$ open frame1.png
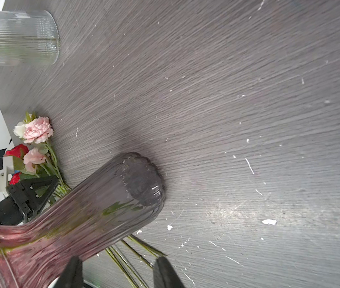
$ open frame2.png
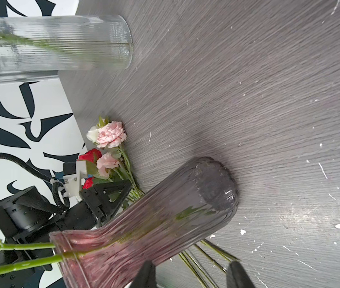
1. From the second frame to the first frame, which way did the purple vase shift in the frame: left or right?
left
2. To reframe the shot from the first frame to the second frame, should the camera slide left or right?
left
